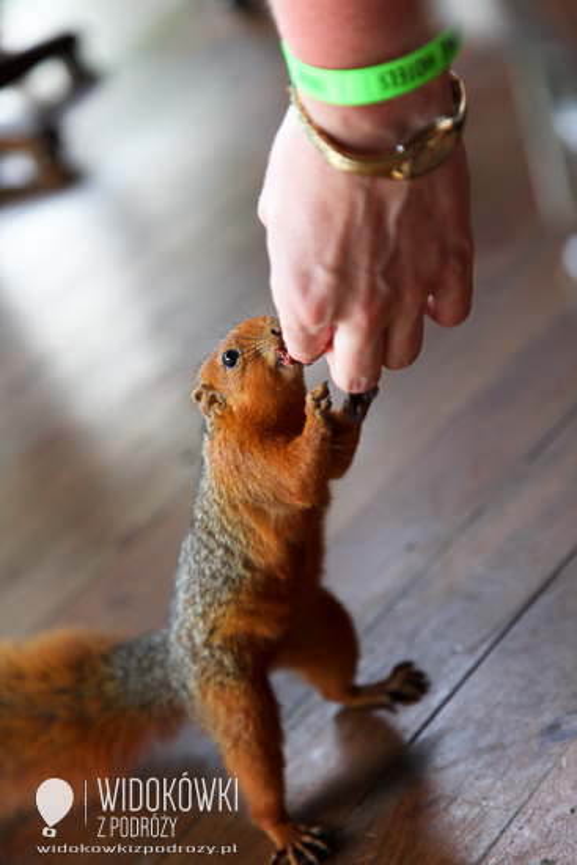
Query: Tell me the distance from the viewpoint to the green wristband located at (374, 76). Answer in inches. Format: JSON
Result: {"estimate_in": 20.3}
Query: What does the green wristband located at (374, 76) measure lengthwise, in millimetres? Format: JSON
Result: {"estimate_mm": 62}
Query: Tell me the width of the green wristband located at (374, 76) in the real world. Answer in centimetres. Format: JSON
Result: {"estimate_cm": 1.4}
